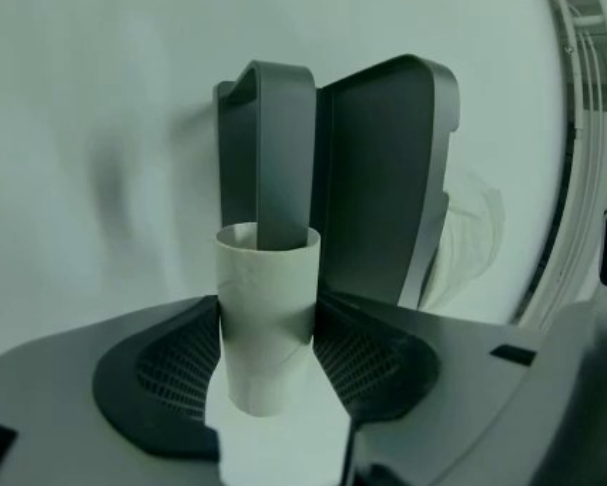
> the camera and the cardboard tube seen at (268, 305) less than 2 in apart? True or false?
false
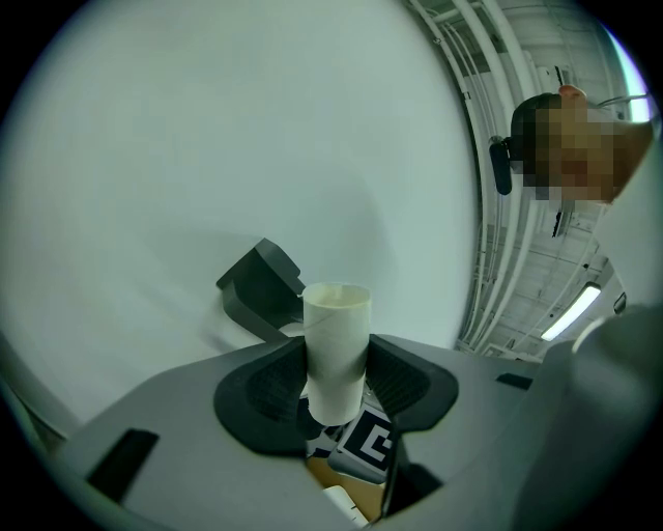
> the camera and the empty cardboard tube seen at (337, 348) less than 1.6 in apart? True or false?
false
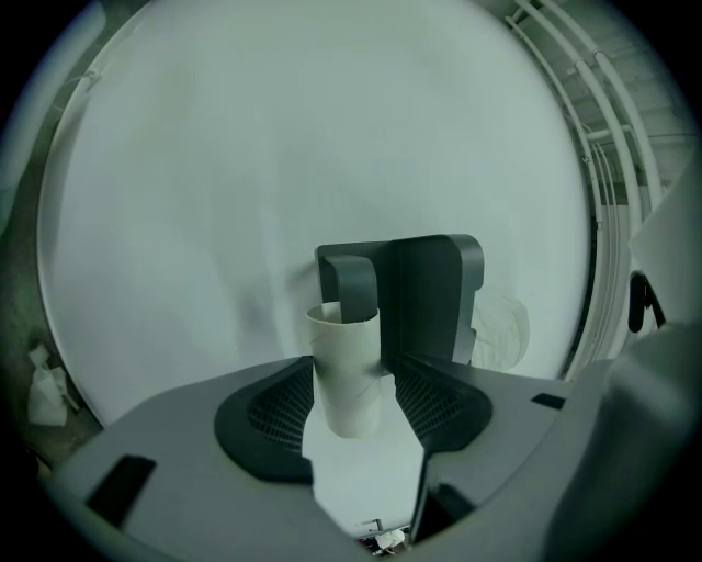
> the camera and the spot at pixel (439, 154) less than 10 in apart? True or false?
true
